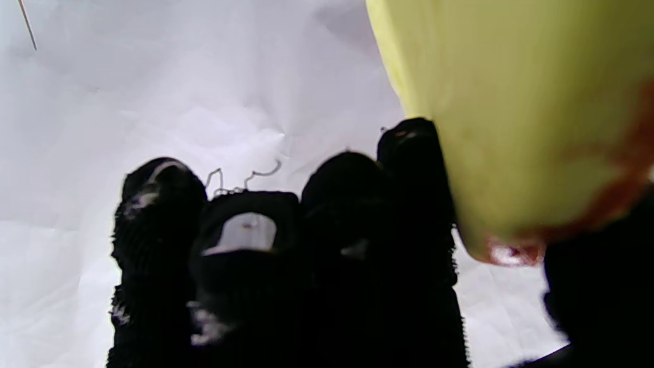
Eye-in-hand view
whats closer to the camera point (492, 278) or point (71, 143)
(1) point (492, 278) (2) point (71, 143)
2
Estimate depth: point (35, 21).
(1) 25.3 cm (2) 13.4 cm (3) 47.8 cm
3
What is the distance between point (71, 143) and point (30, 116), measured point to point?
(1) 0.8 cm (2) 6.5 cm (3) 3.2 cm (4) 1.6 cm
2
